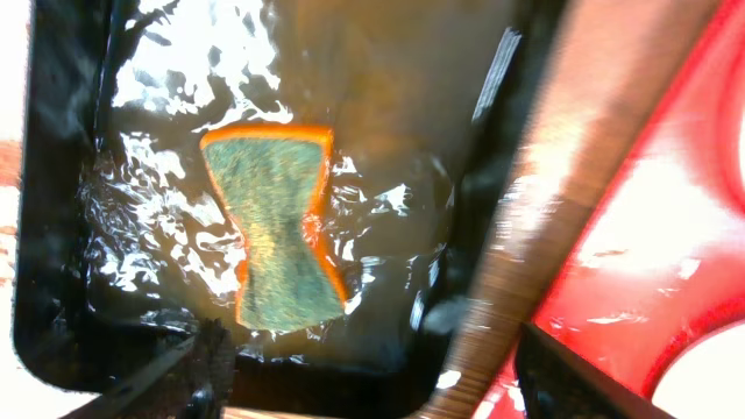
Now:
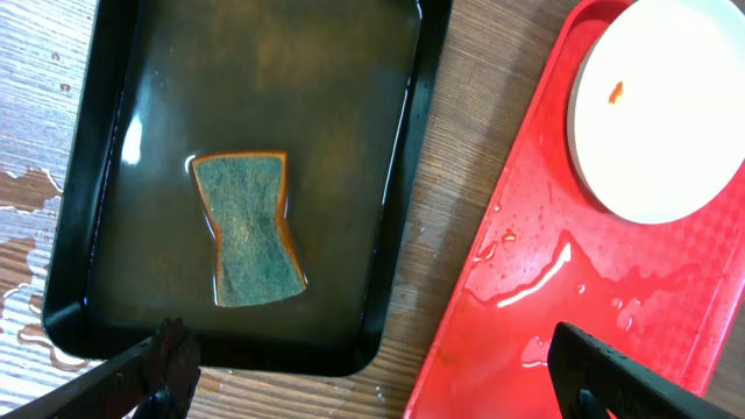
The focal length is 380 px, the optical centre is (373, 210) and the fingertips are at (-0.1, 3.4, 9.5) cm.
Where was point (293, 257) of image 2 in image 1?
[329, 269]
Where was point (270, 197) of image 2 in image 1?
[304, 196]
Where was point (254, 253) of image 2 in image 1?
[280, 270]
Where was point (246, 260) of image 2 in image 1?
[269, 278]
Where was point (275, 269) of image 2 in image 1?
[306, 287]
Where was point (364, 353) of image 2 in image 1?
[419, 391]
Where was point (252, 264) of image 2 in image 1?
[276, 284]
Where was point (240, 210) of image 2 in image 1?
[262, 212]
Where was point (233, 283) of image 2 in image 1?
[256, 299]
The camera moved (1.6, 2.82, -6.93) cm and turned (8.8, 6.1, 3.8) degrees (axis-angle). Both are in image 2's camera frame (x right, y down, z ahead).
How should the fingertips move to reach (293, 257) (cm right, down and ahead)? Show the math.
Match in image 1: (329, 269)
Lens distortion: small
With the camera's turn undone = (329, 269) rotated by (-8.8, -6.1, -3.8) degrees = (291, 337)
Parallax in y = 337 − 257 = 80 px
Pixels from centre = 337 − 210 = 127 px
Depth = (focal length × move down − pixels from centre × move ahead) / parallax = (380 × 2.82 − 127 × (-6.93)) / 80 = (1071.6 − (-880.11)) / 80 = 1951.71 / 80 = 24.4 cm
Right of the camera = (x − centre x) × depth / focal length = (293 − 373) × 24.4 / 380 = -5.1 cm
Down from the camera = (y − centre y) × depth / focal length = (257 − 210) × 24.4 / 380 = 3.0 cm
From the fingertips = (right, down, depth) − fingertips = (-5.1, 3.0, 24.4) − (-0.1, 3.4, 9.5) = (-5.0, -0.4, 14.9) cm
Between the fingers? no
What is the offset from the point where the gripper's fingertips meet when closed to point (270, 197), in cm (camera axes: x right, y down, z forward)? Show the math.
Match in image 1: (304, 196)
Lens distortion: small
With the camera's turn undone = (304, 196) rotated by (-8.8, -6.1, -3.8) degrees = (262, 261)
Parallax in y = 261 − 197 = 64 px
Pixels from centre = 261 − 210 = 51 px
Depth = (focal length × move down − pixels from centre × move ahead) / parallax = (380 × 2.82 − 51 × (-6.93)) / 64 = (1071.6 − (-353.43)) / 64 = 1425.03 / 64 = 22.3 cm
Right of the camera = (x − centre x) × depth / focal length = (270 − 373) × 22.3 / 380 = -6.0 cm
Down from the camera = (y − centre y) × depth / focal length = (197 − 210) × 22.3 / 380 = -0.8 cm
From the fingertips = (right, down, depth) − fingertips = (-6.0, -0.8, 22.3) − (-0.1, 3.4, 9.5) = (-5.9, -4.2, 12.8) cm
Between the fingers? no
